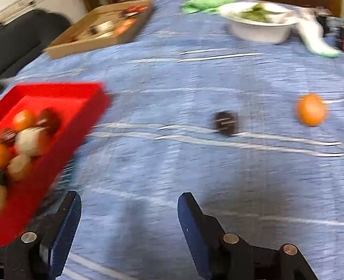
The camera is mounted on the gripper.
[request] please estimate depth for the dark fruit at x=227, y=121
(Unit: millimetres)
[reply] Estimated at 204 mm.
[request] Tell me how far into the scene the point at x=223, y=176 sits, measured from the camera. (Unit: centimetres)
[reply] Estimated at 18.5 cm.
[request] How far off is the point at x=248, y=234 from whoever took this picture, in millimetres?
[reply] 146 mm or so.
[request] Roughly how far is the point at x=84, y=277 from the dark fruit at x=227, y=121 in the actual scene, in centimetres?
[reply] That's roughly 18.9 cm.
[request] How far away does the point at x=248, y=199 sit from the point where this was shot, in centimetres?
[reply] The camera is 16.6 cm from the point at x=248, y=199.
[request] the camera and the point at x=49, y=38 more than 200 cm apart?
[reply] nope
